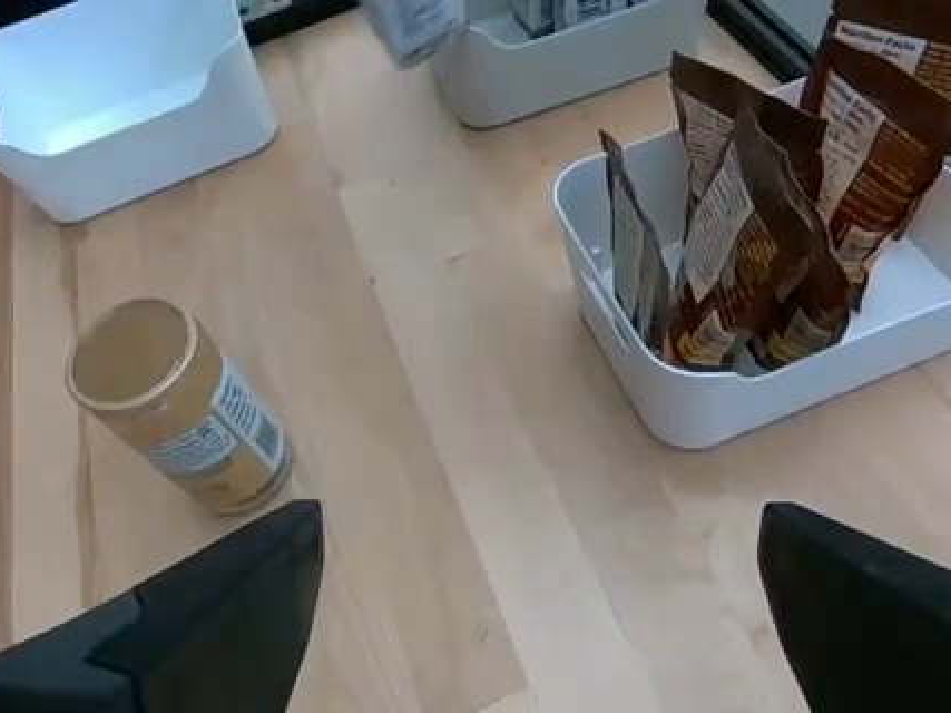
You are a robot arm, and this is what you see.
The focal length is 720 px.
1. Estimate the distance between the fingertips and the white tray near [947, 275]. Roughly is fine.
360 mm
